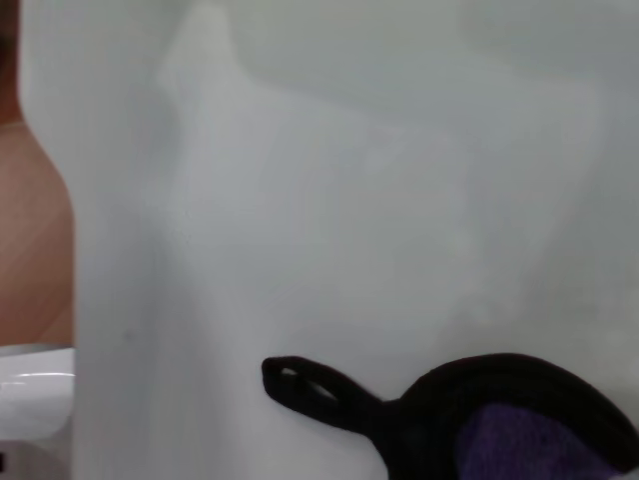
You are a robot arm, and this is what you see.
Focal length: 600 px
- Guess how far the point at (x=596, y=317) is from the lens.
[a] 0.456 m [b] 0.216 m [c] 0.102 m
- [b]
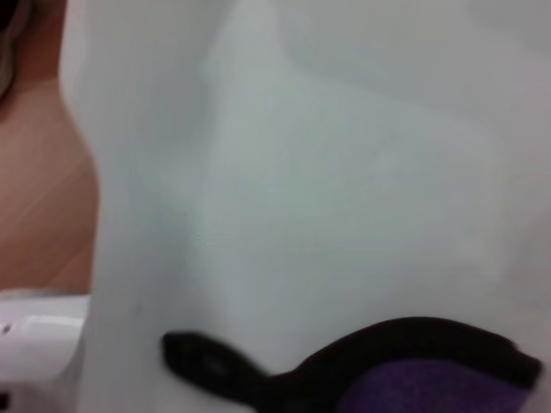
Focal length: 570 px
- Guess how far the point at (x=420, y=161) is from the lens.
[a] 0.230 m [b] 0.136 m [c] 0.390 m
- [a]
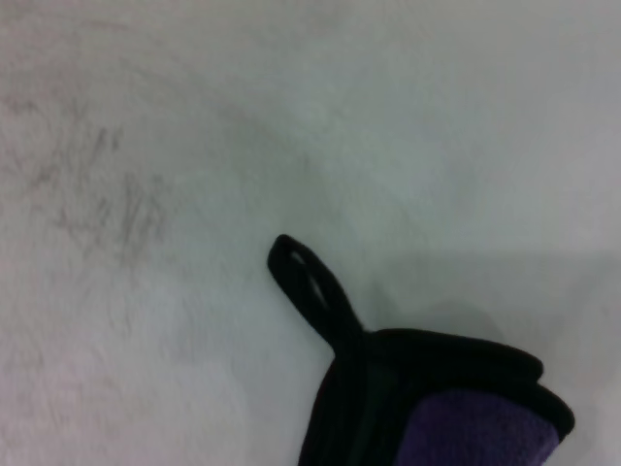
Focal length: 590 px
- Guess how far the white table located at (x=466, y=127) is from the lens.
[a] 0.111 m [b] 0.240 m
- [b]
